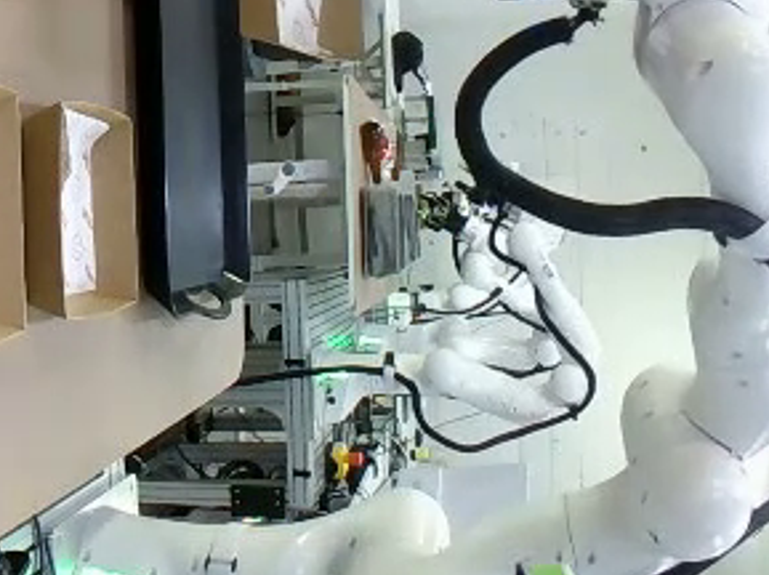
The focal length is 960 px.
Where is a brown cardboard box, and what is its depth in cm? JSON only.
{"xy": [43, 131], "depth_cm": 62.2}
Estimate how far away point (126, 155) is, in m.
0.79
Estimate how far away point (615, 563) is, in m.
0.81
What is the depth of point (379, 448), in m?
3.06
